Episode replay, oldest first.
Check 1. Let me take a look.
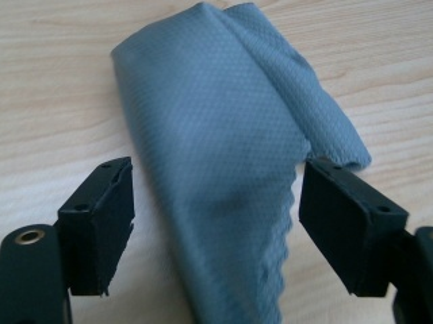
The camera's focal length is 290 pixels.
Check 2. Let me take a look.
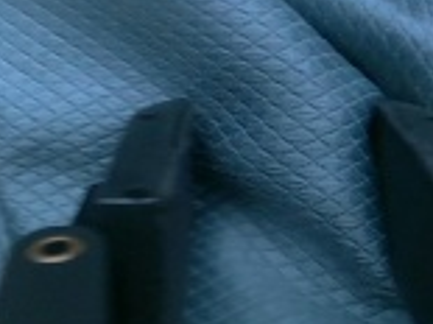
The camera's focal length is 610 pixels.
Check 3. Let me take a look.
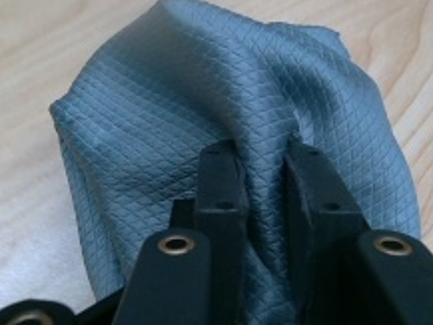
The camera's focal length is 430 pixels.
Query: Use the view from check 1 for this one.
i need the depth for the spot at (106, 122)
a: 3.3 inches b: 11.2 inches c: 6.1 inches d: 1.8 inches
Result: c
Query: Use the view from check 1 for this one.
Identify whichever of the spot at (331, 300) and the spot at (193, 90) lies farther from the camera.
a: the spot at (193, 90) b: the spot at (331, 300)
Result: a
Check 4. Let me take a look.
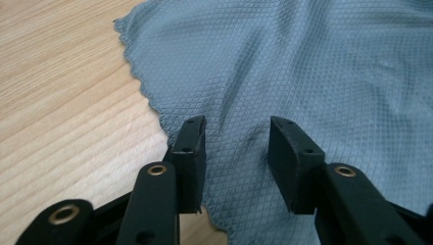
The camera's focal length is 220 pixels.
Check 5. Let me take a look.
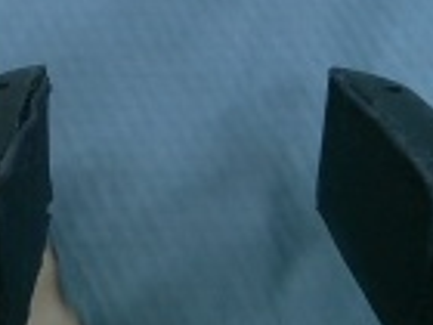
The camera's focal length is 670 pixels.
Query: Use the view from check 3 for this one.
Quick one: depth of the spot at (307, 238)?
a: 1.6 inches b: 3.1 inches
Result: b
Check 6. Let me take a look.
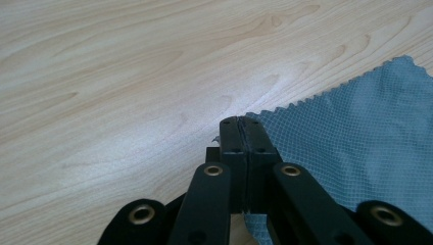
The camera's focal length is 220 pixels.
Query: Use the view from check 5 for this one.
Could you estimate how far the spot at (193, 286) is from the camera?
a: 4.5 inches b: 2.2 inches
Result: a
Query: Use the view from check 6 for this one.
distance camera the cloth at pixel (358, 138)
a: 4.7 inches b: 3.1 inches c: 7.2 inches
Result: c
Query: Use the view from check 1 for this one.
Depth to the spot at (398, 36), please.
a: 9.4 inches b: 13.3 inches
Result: a
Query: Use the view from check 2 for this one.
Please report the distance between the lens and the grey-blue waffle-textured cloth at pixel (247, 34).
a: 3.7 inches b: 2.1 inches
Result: a
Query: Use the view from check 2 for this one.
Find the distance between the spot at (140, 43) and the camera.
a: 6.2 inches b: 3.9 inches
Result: b
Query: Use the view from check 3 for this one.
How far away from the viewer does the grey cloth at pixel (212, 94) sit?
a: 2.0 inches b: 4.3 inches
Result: b
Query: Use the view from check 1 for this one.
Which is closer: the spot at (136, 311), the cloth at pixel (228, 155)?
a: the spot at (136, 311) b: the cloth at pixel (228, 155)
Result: a
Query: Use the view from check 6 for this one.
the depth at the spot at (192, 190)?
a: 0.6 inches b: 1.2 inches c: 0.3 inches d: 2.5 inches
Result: d
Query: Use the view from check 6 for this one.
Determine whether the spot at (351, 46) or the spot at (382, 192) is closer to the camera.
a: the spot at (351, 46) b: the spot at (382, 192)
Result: b
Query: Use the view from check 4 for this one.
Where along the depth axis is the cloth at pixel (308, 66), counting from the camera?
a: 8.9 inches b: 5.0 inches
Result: b
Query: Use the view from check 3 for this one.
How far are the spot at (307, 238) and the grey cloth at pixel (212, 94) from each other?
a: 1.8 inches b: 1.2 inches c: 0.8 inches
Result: a
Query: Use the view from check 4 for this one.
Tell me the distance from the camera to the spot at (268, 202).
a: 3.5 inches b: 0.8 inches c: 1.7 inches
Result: a
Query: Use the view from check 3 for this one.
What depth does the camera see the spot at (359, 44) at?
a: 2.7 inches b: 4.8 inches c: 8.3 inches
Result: c
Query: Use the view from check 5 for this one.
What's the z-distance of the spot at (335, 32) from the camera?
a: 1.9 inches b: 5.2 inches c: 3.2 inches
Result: b
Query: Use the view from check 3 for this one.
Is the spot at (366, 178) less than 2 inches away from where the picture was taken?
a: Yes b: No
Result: b
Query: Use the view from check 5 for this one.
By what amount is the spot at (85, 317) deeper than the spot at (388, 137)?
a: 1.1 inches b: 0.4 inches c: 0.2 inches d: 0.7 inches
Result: a
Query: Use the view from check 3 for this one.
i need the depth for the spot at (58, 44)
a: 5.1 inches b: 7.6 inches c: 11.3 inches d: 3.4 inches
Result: b
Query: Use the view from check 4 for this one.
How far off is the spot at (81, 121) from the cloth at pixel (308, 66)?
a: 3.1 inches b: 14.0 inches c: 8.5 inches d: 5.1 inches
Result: d
